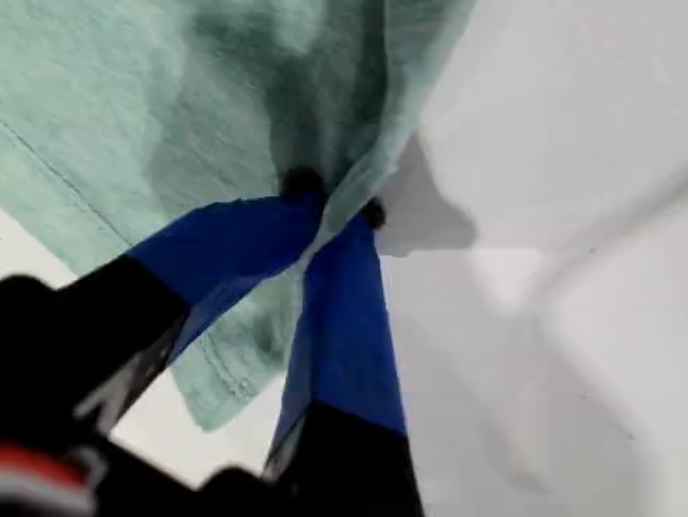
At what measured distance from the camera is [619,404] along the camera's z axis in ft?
0.536

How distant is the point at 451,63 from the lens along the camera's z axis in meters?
0.130

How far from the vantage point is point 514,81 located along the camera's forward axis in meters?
0.130

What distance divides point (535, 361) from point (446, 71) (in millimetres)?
73

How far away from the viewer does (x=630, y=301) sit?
147 mm

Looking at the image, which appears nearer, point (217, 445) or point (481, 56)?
point (481, 56)

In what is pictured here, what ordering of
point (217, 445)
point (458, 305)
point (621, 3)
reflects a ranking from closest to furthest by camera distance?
point (621, 3), point (458, 305), point (217, 445)

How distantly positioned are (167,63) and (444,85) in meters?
0.063

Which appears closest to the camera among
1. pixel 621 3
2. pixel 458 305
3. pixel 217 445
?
pixel 621 3

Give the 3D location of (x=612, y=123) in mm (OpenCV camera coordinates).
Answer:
(49, -25, 128)

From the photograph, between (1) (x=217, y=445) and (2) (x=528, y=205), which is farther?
(1) (x=217, y=445)

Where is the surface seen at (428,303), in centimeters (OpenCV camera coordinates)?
(2.0, 1.1, 16.5)

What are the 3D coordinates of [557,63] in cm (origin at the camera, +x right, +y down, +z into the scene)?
(3.9, -3.5, 12.5)

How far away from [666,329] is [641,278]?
0.045ft

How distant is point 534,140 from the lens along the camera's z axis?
13.5 centimetres

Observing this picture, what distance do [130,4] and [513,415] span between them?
134 millimetres

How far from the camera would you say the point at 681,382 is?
154 mm

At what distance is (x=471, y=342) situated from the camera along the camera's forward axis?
0.167 meters

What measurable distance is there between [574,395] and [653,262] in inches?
1.63

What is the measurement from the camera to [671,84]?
12.2 centimetres

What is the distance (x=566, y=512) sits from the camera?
0.192m

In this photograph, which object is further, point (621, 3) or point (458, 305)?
point (458, 305)
